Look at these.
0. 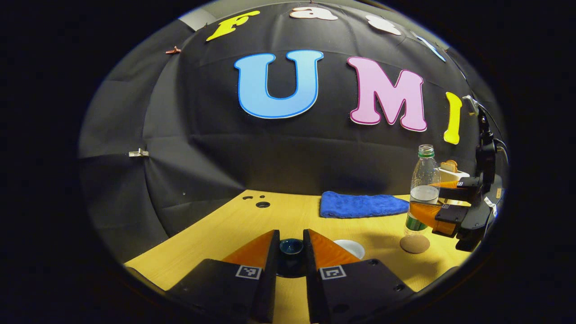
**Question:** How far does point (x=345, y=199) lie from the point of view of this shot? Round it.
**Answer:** approx. 21 inches

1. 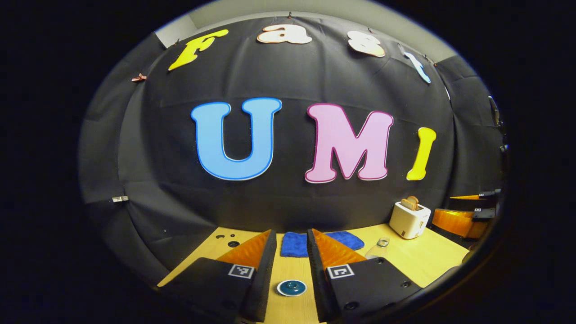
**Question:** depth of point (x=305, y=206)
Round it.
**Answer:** approx. 21 inches

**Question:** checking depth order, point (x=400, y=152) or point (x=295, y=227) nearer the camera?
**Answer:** point (x=400, y=152)

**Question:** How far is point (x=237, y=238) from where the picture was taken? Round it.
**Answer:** approx. 23 inches

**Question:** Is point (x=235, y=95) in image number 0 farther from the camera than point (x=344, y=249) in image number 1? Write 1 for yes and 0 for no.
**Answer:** 1

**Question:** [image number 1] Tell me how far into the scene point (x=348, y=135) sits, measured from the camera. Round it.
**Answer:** approx. 18 inches

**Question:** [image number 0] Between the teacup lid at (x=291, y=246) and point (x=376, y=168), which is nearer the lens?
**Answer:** the teacup lid at (x=291, y=246)

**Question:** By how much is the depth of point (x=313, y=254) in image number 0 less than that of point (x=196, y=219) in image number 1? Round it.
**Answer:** 20 inches

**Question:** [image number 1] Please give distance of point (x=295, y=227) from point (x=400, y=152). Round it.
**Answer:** approx. 24 inches

